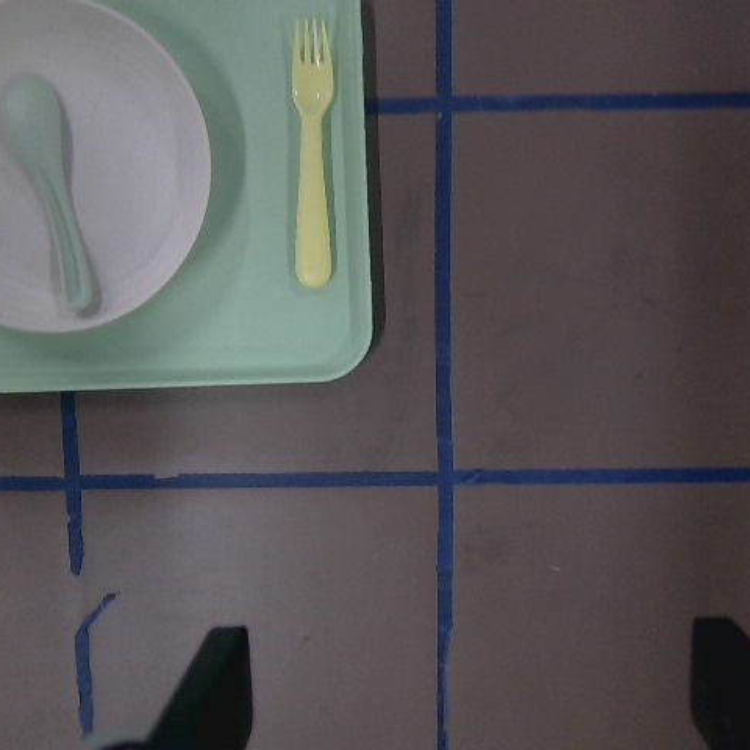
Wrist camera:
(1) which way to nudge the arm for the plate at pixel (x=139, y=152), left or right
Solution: left
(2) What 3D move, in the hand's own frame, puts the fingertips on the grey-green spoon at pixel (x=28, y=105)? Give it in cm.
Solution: 24.6 left, 19.2 up, 29.4 forward
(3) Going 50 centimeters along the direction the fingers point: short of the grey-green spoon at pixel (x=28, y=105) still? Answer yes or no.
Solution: no
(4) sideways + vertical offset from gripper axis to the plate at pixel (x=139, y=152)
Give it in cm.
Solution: 18.0 left, 16.5 up
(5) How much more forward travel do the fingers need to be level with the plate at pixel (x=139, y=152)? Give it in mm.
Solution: 297
